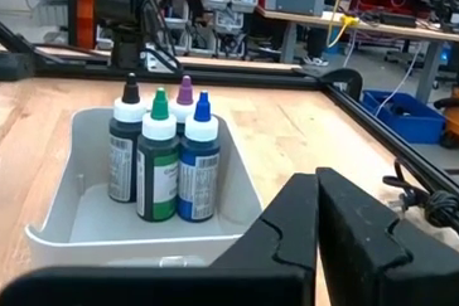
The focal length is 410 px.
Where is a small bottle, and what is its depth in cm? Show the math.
Pixel: (199, 142)
Edges: (195, 221), (204, 92)
Size in pixels = √((204 - 195)² + (221 - 92)²) = 129 px
True size ≈ 11.6 cm
Depth = focal length × true size / size in pixels = 410 × 11.6 / 129 = 36.9 cm
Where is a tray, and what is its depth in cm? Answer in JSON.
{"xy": [92, 232], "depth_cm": 33.7}
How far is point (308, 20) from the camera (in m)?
2.307
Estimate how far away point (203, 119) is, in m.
0.337
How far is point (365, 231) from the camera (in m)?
0.068
